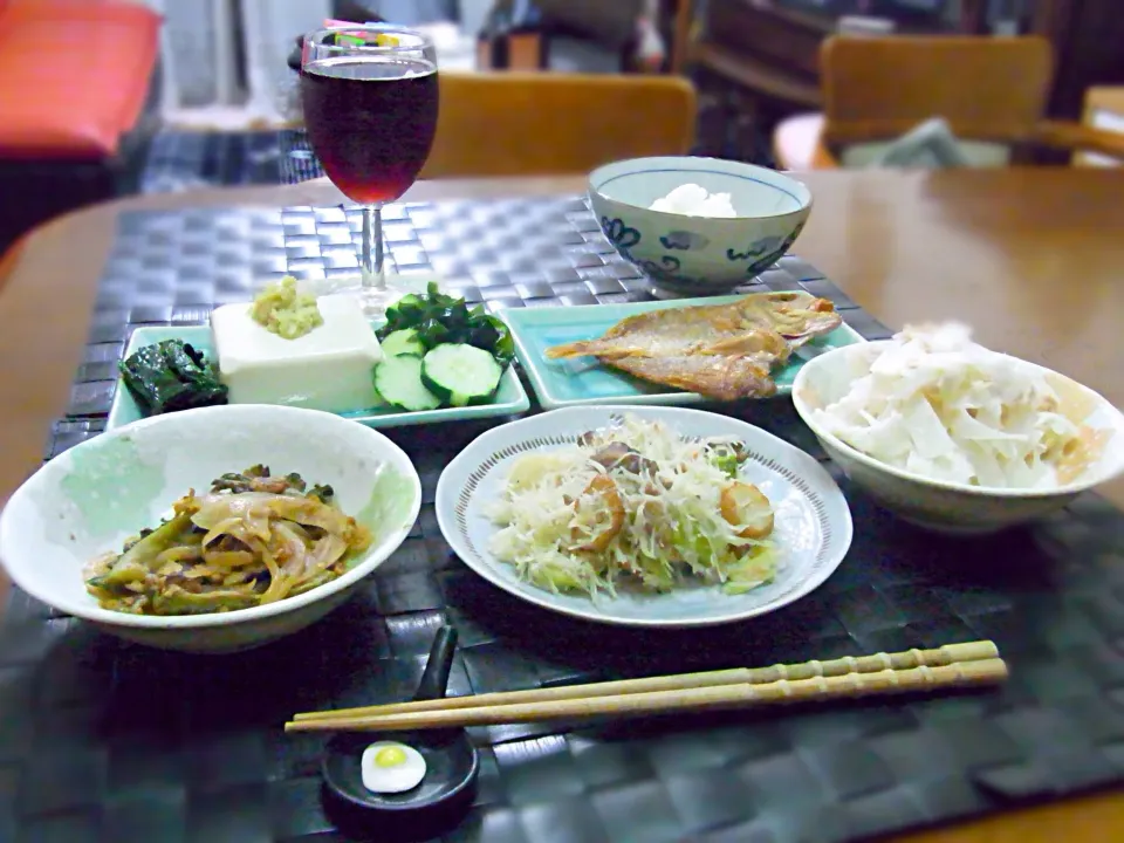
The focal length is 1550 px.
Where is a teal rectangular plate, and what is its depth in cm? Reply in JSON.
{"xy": [365, 417], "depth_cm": 65.7}
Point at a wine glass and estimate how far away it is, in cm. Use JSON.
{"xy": [369, 124], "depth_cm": 74.0}
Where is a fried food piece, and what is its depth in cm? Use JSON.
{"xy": [711, 342], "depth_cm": 73.4}
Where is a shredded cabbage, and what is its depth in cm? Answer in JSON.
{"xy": [635, 514], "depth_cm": 58.7}
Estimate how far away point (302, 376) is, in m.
0.669
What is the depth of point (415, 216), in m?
0.928
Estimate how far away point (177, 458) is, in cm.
60.7
